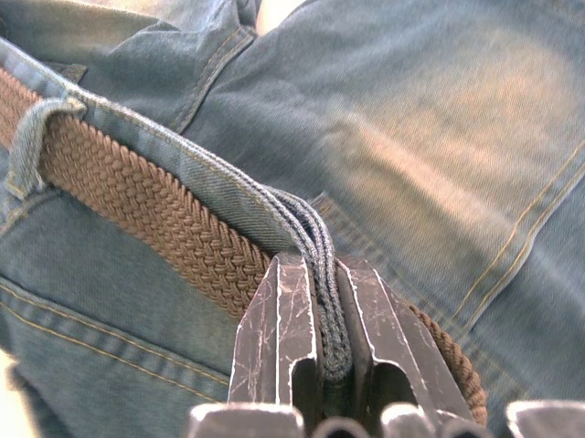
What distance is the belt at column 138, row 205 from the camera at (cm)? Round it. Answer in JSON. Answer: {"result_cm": 13}
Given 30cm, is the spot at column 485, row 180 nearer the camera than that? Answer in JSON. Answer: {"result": true}
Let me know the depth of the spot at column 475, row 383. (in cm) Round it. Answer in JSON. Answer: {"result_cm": 9}
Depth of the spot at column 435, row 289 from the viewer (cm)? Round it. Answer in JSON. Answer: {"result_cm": 17}
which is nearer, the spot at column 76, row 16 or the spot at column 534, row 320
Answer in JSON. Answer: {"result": "spot at column 534, row 320"}
